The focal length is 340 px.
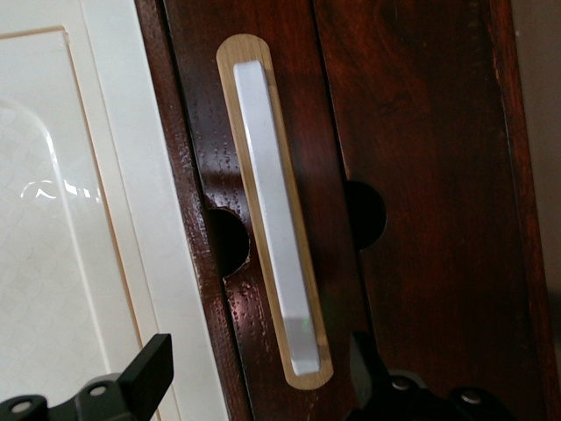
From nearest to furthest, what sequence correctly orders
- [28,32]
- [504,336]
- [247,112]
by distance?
1. [247,112]
2. [28,32]
3. [504,336]

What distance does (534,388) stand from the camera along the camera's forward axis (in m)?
0.207

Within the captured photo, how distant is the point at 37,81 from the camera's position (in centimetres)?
18.3

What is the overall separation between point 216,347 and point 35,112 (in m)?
0.166

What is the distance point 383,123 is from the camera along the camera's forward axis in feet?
0.614

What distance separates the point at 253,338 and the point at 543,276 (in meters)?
0.173

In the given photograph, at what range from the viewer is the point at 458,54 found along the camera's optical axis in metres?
0.184

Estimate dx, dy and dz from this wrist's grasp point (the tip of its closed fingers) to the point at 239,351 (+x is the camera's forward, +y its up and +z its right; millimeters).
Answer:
(38, -29, -14)

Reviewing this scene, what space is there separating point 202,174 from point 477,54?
165mm

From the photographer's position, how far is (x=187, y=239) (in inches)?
7.60

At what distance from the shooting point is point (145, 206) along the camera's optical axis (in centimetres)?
19.1

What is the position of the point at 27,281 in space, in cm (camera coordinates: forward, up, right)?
(19.6, -3.8, -14.9)

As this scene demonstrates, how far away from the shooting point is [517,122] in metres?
0.188

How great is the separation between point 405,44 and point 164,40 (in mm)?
130

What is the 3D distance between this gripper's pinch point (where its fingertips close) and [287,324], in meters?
0.019

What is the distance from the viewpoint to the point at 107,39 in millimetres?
181

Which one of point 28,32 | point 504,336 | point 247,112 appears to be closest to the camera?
point 247,112

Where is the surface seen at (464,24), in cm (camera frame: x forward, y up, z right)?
(18.3, 10.3, 9.8)

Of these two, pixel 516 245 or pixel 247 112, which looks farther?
pixel 516 245

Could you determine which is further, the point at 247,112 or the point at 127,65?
the point at 127,65

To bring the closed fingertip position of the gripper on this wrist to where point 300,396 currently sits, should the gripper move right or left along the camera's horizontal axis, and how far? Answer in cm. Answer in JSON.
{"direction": "right", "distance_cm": 2.3}

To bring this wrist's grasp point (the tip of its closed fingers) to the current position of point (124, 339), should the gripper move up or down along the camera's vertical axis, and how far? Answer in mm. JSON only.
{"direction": "down", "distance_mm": 22}

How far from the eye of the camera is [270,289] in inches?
7.54

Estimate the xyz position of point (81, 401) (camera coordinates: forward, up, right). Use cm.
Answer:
(10.0, -5.5, -5.9)

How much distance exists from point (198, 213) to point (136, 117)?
0.205 feet

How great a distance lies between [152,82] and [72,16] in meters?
0.053

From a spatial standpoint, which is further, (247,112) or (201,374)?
(201,374)
